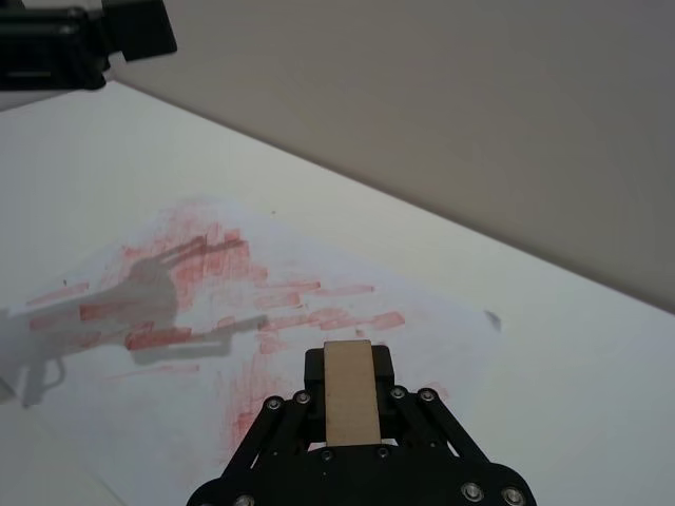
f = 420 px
Prompt: How far is the surface at (51,460) away from the surface at (193,240) (mm)? Return JSON.
Response: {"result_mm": 162}

Prompt: How distant is the surface at (190,392) from the surface at (436,185) (mm)? Return JSON.
Response: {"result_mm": 235}

Prompt: Is the surface at (436,185) nearer than 200 millimeters to the camera or not? Return JSON.
Response: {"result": false}

Prompt: How far from the camera would you say the surface at (190,392) is (mm)? Return JSON.
Response: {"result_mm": 238}

Prompt: How far away does the surface at (404,423) sit from the point where this was shot (mm)? Return JSON.
Response: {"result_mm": 132}

Prompt: whats closer to the camera the surface at (633,80) or the surface at (193,240)
Return JSON.
Response: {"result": "surface at (633,80)"}

